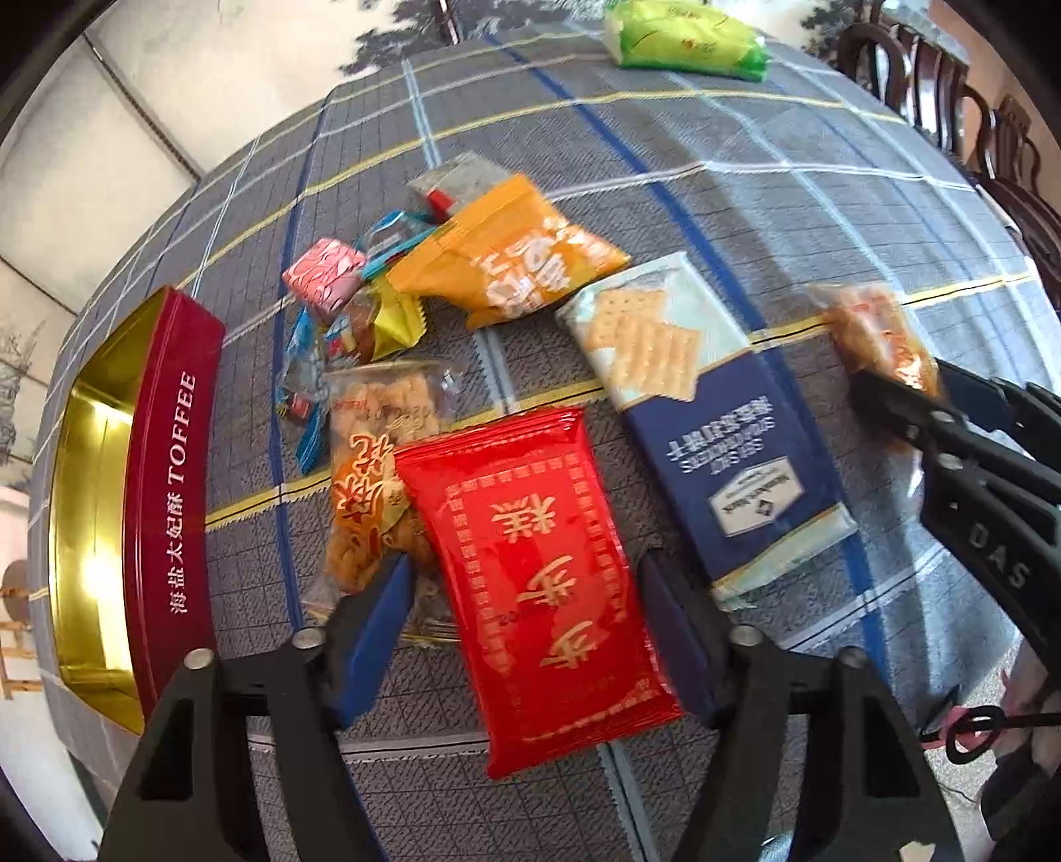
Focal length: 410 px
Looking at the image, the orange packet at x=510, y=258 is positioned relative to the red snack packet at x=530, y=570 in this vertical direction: up.
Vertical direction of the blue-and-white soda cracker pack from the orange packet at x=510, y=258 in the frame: down
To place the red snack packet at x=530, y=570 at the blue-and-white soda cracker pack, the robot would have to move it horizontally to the right in the image.
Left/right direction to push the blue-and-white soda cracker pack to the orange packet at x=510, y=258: left.
